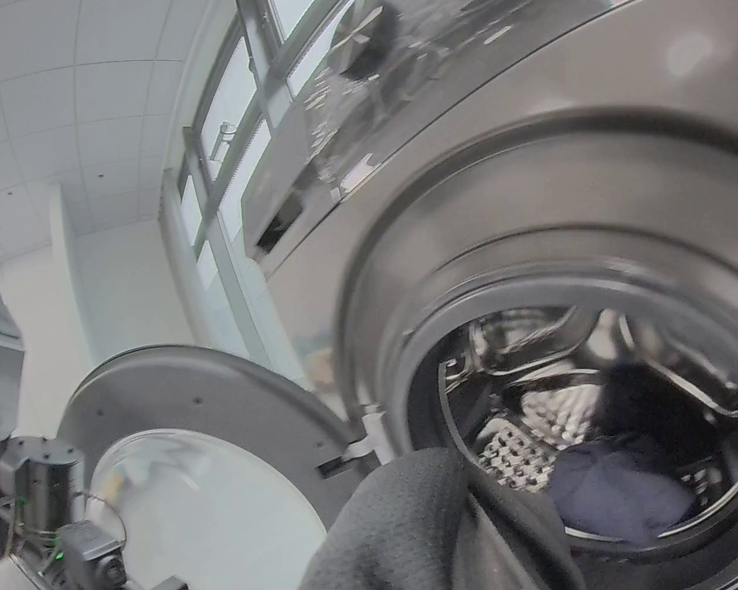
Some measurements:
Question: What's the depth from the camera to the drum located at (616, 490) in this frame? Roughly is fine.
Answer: about 22 cm

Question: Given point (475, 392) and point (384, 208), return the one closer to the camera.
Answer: point (384, 208)

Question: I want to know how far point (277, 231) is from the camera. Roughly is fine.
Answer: about 32 cm

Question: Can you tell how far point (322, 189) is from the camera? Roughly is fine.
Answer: about 24 cm

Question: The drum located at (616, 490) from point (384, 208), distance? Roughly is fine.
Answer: about 37 cm

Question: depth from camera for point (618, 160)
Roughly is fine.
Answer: about 10 cm

